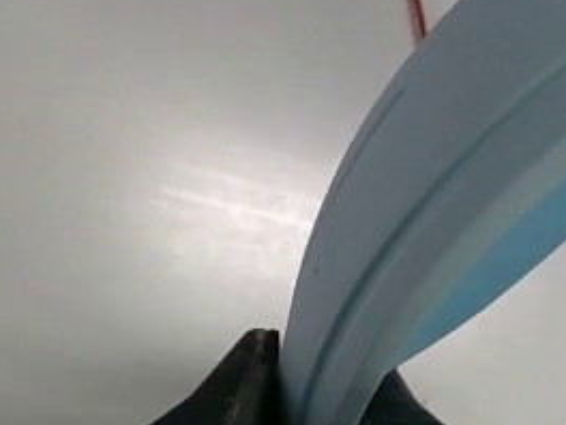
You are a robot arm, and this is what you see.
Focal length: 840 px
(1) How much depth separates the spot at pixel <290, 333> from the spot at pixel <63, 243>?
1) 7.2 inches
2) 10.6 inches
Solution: 1
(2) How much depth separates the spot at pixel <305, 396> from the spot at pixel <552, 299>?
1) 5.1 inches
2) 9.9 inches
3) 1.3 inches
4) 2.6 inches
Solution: 2
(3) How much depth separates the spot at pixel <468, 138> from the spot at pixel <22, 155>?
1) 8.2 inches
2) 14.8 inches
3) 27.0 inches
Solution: 1
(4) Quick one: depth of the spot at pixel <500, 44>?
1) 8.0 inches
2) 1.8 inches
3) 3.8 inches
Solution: 3
